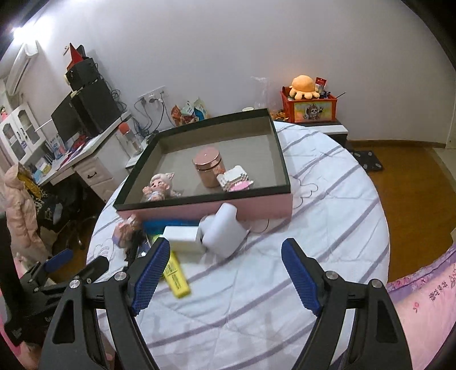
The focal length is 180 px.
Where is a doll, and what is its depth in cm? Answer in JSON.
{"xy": [159, 189], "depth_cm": 27.3}
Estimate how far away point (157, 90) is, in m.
1.040
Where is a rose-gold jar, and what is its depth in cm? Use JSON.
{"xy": [208, 162], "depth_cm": 26.2}
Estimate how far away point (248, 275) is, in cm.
19.0
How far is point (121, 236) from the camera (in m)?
0.232
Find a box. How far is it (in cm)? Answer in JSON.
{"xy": [246, 139], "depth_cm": 37.4}
